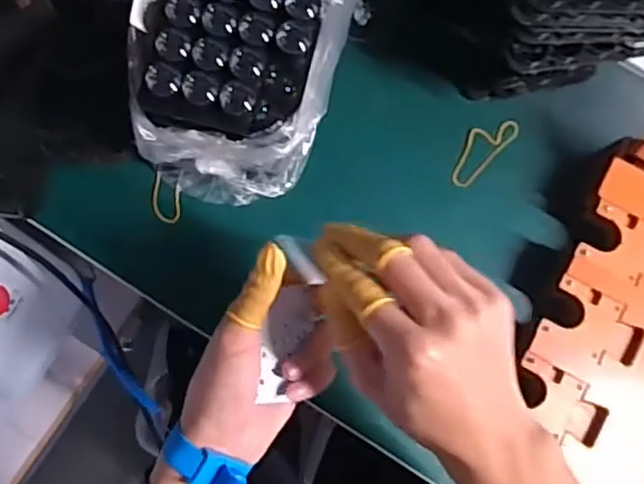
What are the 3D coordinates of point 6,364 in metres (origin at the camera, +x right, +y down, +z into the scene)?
(-0.280, 0.108, 0.523)

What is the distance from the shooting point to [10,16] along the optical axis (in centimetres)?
42.6

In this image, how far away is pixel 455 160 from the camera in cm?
52.2

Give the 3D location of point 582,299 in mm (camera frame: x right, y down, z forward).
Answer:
(167, 39, 483)

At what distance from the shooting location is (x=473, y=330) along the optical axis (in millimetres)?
343

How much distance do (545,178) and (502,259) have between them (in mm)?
69

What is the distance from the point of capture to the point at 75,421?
0.973 m

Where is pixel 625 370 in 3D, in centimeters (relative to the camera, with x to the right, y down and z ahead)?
(19.1, 8.6, 48.0)

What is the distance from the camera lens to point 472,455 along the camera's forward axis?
1.161 feet

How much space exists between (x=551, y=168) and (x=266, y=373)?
27.5 cm

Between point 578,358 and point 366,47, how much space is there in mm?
266

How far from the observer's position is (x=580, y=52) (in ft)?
1.525

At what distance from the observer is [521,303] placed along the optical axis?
509mm

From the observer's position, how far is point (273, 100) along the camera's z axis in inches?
16.02

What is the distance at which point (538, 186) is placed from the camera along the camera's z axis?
0.524 metres

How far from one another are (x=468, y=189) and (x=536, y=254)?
67 mm
